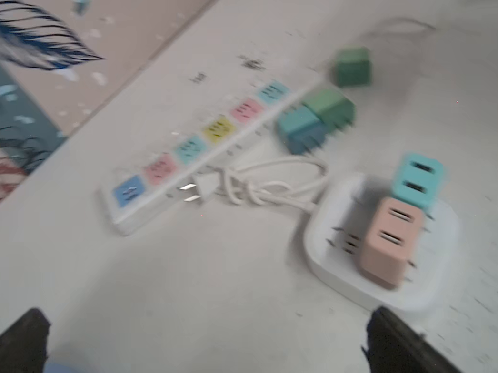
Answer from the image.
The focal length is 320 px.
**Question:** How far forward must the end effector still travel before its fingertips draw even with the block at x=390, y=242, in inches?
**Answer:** 3.6

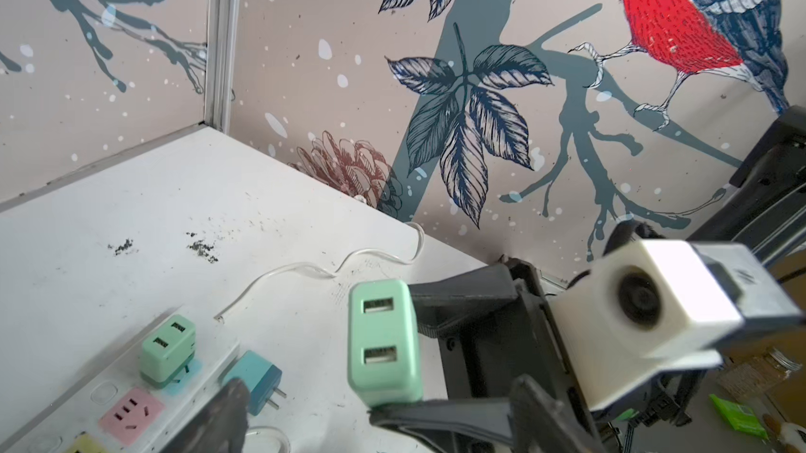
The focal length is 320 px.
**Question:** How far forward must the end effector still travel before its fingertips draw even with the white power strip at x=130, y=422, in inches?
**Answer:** 4.2

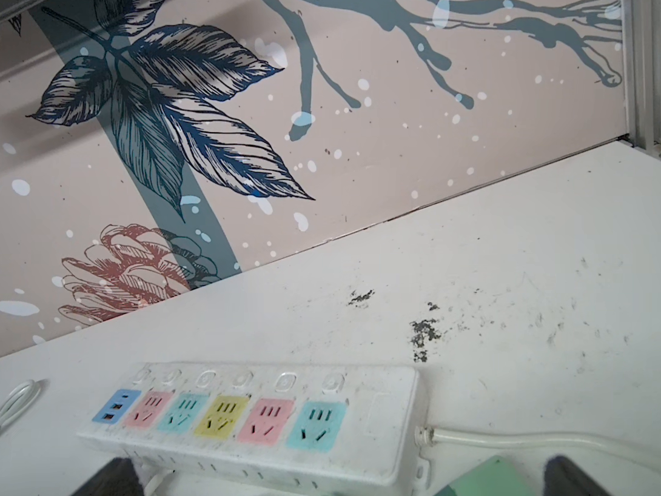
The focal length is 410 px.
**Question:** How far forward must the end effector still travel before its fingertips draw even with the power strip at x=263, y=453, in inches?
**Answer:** 4.6

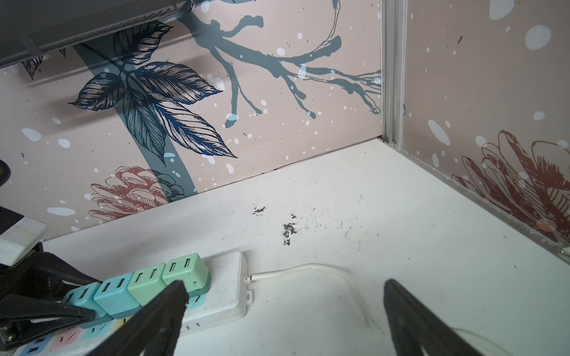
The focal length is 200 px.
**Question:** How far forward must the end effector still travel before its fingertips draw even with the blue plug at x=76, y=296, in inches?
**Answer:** 3.7

